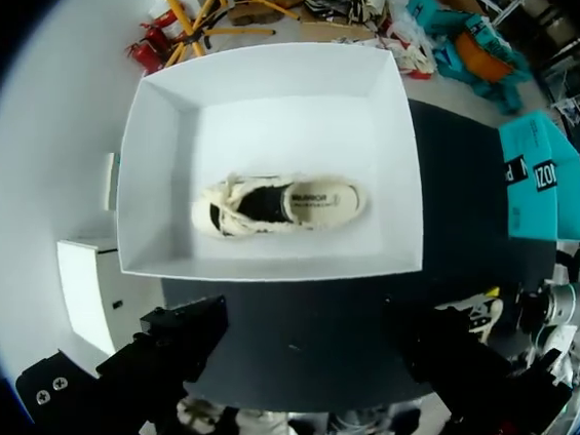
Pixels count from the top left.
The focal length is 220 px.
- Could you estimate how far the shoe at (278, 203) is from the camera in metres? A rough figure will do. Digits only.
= 0.28
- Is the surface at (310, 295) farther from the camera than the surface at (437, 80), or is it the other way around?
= surface at (437, 80)
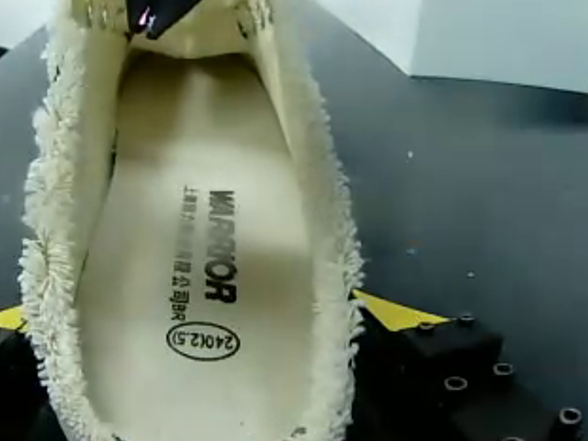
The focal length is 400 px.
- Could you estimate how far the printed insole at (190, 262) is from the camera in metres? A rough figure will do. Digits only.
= 0.11
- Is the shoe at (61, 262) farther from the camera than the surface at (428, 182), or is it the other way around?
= surface at (428, 182)
